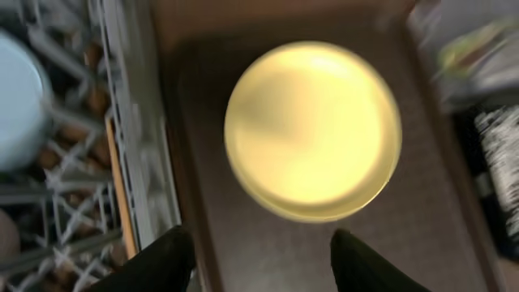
Prompt: camera to the round yellow plate distance pls
Roughly is fine.
Response: About 12 inches.

Prompt: What does the round yellow plate measure across? Roughly is fine.
Response: About 8 inches.

